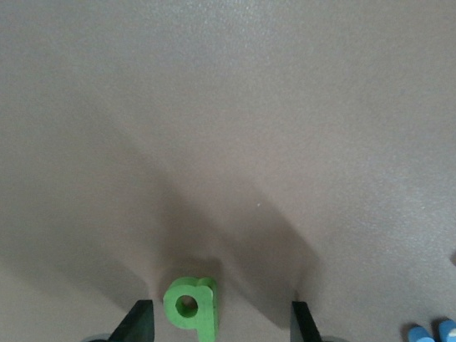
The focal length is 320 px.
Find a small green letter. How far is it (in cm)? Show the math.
Pixel: (190, 298)
Edges: (164, 311), (216, 311)
Size in the image = 216 − 164 = 52 px
Physical size ≈ 2.4 cm
Distance = focal length × physical size ÷ size in the image = 320 × 2.4 ÷ 52 = 14.8 cm
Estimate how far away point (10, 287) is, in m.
0.16
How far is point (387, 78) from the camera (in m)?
0.13
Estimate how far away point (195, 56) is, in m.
0.13
